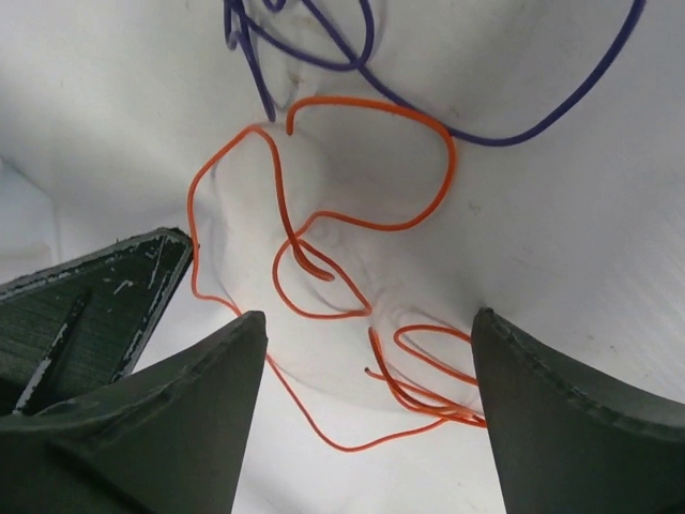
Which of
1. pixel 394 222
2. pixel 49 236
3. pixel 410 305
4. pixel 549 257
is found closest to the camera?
pixel 549 257

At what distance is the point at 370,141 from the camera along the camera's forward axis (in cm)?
13.1

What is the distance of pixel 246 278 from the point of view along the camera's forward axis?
212mm

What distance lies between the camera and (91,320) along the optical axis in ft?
0.531

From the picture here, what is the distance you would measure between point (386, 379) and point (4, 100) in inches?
8.52

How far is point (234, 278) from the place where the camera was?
0.217 m

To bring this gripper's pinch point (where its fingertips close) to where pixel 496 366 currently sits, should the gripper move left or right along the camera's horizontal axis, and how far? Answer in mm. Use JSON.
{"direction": "right", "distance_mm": 32}

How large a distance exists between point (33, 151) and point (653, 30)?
26.3cm

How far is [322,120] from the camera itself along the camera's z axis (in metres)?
0.135

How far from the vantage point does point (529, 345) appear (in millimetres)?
105

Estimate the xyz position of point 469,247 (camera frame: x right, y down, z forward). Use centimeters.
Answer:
(3.8, -0.3, 13.6)

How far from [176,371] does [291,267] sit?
3.83 inches

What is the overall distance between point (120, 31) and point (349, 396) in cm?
18.0

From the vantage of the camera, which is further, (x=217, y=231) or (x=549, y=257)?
(x=217, y=231)

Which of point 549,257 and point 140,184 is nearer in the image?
point 549,257

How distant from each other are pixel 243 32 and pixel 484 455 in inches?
7.55

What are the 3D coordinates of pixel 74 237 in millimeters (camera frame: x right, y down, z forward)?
(-149, -11, 267)

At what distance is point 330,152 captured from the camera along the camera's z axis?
141 millimetres

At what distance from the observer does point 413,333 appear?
6.88 inches

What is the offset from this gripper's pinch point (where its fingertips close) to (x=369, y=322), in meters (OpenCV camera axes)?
(0.002, 0.007, 0.036)

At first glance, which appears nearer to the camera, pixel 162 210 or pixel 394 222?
pixel 394 222

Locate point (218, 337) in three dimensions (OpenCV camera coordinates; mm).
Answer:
(-30, 20, 116)

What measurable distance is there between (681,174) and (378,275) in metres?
0.096

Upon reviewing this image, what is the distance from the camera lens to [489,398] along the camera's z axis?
127mm

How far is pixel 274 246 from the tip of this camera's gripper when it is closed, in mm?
56

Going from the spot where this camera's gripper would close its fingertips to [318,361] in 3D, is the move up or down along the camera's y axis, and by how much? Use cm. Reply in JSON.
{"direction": "down", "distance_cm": 3.2}

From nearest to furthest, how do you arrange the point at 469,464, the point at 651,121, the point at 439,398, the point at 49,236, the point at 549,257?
1. the point at 651,121
2. the point at 549,257
3. the point at 439,398
4. the point at 469,464
5. the point at 49,236
